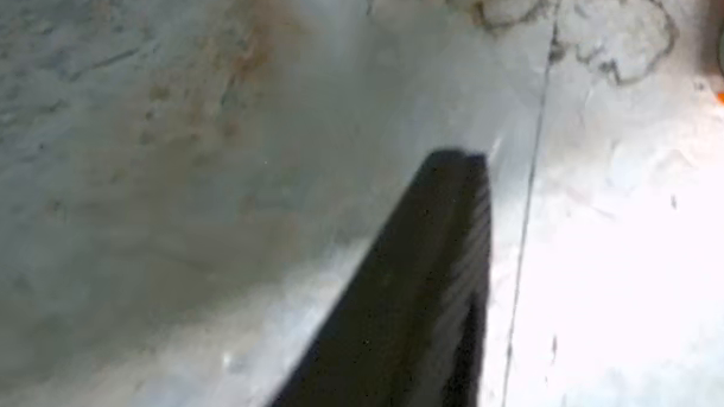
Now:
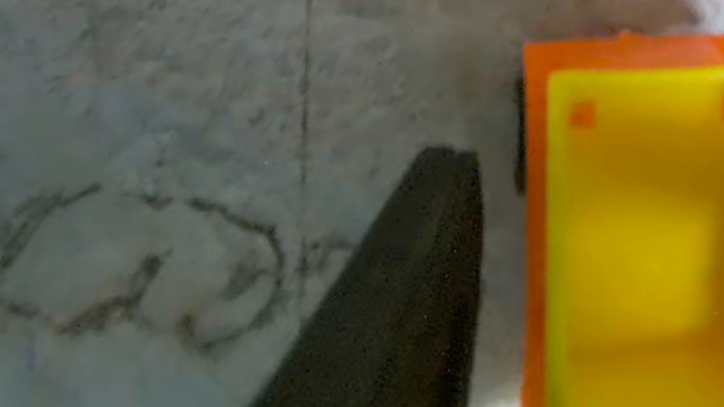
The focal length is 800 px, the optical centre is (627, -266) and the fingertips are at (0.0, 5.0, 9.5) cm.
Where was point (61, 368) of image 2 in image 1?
[389, 17]
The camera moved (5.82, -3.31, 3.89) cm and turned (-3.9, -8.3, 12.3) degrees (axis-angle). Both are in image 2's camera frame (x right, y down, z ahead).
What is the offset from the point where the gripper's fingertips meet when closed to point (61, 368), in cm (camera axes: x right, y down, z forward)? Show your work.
Match in image 1: (389, 17)
Lens distortion: small
With the camera's turn undone = (389, 17) rotated by (3.9, 8.3, -12.3) degrees = (570, -19)
Shift in x = 570 - 61 = 509 px
Pixels from centre = 570 - 627 = -57 px
Depth = (focal length * move right - pixels from centre * move ahead) / shift = (800 * 5.82 - (-57) * 3.89) / 509 = (4656 - (-221.73)) / 509 = 4877.73 / 509 = 9.6 cm
Right of the camera ≈ -6.8 cm
Down from the camera ≈ 7.1 cm
Offset = (right, down, depth) - fingertips = (-6.8, 7.1, 9.6) - (0.0, 5.0, 9.5) = (-6.8, 2.1, 0.1) cm
Between the fingers? no
